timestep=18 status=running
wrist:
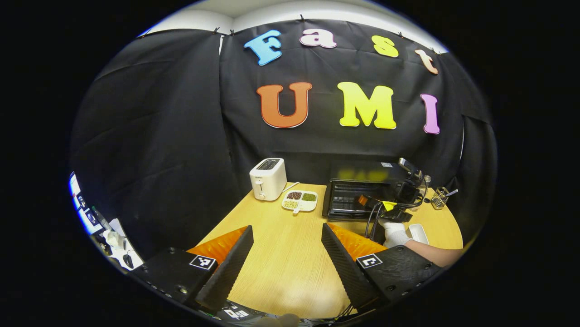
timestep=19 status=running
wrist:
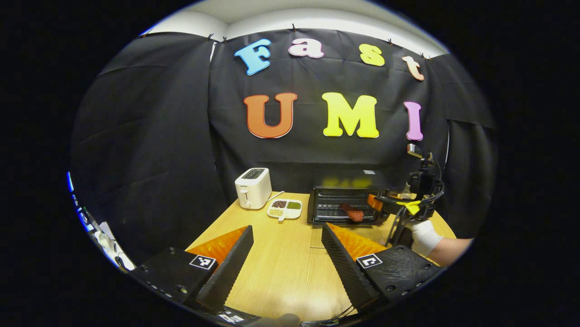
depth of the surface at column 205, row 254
7.5 cm

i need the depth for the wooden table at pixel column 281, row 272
31.0 cm

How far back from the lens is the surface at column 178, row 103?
50.3 cm

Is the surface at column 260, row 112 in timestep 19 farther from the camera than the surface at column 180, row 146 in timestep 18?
Yes

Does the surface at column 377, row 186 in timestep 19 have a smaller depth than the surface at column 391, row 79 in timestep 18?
Yes

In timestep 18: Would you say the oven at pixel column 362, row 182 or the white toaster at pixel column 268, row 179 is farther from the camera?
The white toaster

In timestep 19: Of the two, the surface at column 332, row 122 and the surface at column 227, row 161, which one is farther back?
The surface at column 227, row 161

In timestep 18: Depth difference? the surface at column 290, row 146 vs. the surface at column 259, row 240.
36.9 cm

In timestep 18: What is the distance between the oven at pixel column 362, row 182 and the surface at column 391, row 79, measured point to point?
73.7 cm

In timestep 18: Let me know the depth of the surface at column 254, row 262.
33.9 cm

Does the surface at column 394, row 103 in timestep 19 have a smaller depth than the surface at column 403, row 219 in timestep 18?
No

